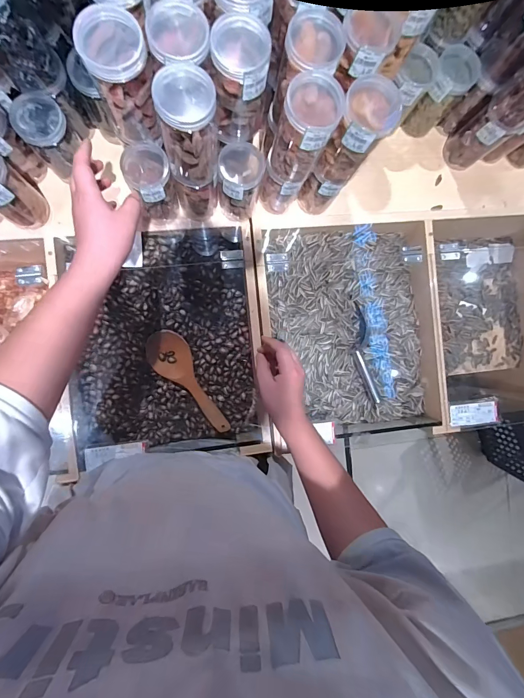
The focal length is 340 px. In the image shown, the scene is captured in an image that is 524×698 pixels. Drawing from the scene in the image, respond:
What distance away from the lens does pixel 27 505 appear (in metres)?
0.322

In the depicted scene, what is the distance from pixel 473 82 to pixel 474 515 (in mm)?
1934

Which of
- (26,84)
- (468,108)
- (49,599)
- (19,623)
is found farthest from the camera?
(468,108)

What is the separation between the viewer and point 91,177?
1.301 feet

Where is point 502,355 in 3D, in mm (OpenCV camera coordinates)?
(594, 16, 833)

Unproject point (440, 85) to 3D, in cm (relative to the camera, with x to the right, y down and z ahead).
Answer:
(27.6, -40.8, 52.3)

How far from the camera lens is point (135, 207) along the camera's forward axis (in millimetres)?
424

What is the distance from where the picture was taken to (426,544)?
1.653 metres

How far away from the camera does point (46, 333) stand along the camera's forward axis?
1.133 feet

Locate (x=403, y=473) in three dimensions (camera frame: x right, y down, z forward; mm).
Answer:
(698, 615, 1669)

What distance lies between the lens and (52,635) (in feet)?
0.697

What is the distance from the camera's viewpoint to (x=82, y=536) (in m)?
0.312

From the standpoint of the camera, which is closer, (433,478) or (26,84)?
(26,84)

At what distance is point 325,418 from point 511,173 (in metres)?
0.600

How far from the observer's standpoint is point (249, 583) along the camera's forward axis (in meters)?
0.270

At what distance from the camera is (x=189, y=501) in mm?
394

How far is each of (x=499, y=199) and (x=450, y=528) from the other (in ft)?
5.482

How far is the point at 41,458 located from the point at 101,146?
0.529m

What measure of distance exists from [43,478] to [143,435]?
0.962 feet

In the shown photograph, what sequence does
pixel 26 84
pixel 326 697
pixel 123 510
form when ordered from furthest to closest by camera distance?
pixel 26 84 → pixel 123 510 → pixel 326 697

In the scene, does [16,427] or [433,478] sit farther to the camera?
[433,478]

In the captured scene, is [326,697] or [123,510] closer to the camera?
[326,697]

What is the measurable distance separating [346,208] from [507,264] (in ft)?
1.584
